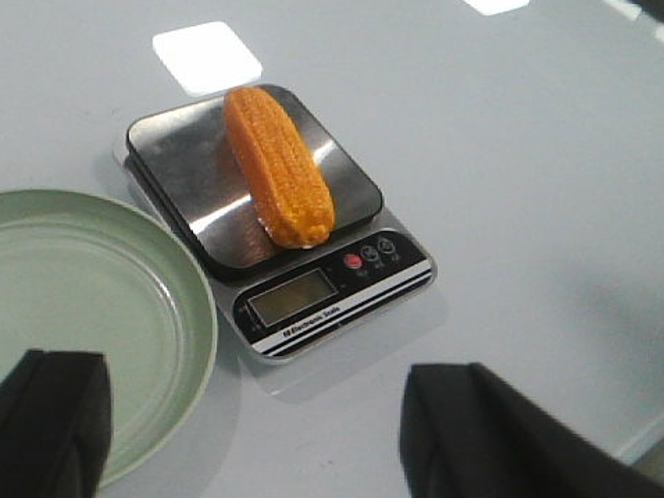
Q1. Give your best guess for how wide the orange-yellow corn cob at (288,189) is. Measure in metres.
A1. about 0.041 metres

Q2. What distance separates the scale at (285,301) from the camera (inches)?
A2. about 16.0 inches

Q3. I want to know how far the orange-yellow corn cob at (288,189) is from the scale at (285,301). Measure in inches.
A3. about 2.6 inches

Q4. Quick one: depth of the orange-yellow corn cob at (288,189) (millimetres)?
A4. about 390 millimetres

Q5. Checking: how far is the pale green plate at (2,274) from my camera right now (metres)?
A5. about 0.401 metres

